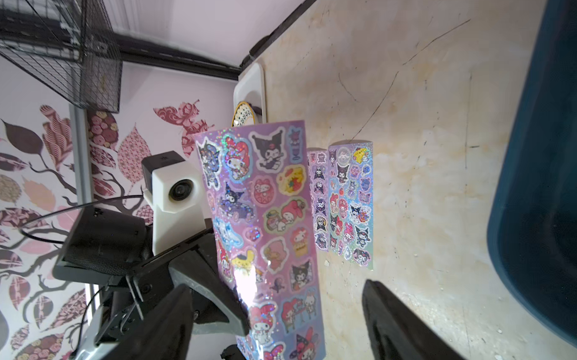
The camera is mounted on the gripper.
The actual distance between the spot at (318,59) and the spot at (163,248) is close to 36.3 cm.
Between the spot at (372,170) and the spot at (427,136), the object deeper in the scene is the spot at (372,170).
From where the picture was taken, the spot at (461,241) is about 22.2 cm away.
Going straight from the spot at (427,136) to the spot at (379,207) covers 10.1 cm.
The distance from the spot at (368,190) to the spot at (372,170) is 2.7 cm.
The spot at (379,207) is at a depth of 29.6 cm.
